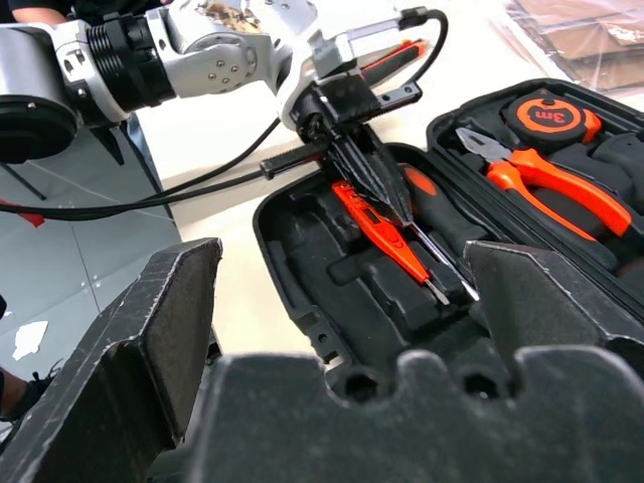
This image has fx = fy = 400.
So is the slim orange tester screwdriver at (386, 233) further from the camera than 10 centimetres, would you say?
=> Yes.
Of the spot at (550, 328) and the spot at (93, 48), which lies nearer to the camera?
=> Pretty sure it's the spot at (550, 328).
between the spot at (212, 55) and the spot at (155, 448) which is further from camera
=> The spot at (212, 55), by depth.
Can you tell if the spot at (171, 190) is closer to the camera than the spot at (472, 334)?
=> No.
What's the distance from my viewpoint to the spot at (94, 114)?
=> 26.9 centimetres or so.
